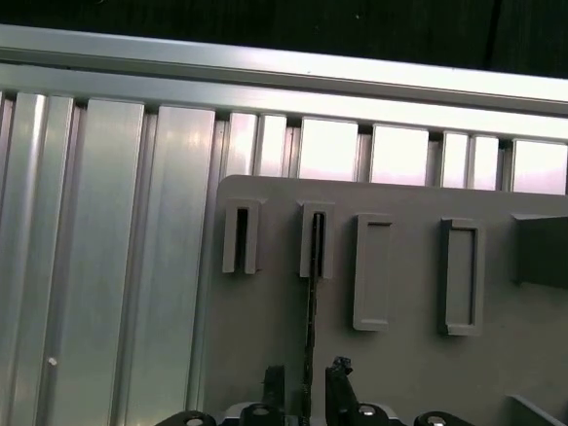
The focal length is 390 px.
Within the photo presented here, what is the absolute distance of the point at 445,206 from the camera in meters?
0.207

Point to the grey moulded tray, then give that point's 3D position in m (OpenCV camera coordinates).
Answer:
[407,369], at (0.065, 0.082, 0.201)

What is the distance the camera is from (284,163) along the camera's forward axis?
21.4 centimetres

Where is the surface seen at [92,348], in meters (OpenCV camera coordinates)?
(-0.103, 0.073, 0.203)

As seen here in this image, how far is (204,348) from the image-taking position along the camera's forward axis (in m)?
0.203

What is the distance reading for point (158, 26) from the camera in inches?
41.59

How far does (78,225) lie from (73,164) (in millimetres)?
33

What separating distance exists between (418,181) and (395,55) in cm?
98.4

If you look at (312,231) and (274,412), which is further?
(312,231)

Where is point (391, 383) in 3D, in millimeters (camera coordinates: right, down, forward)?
(56, 90, 201)

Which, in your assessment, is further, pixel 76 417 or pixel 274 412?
pixel 76 417

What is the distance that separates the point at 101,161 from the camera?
0.686 feet

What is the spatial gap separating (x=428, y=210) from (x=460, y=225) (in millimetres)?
18

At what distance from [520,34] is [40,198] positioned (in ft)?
4.320

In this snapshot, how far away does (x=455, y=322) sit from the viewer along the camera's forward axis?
193mm

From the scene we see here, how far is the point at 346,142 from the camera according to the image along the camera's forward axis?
0.214 metres

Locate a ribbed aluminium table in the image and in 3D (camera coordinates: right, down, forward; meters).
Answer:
(86, 272), at (-0.107, 0.032, 0.205)

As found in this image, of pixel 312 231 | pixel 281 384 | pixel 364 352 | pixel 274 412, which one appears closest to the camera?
pixel 274 412

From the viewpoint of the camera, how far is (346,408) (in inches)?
4.75
